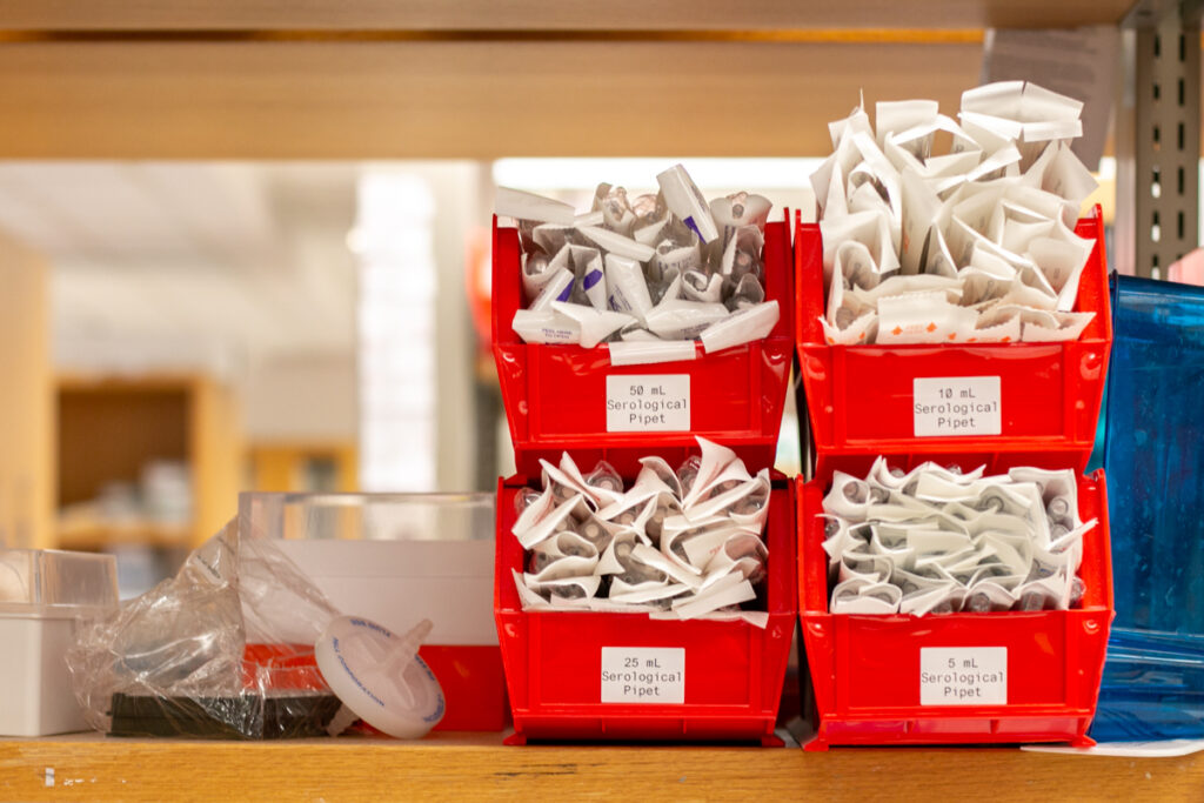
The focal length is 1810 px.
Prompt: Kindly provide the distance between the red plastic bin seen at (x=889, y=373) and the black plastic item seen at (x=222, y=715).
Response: 35.1cm

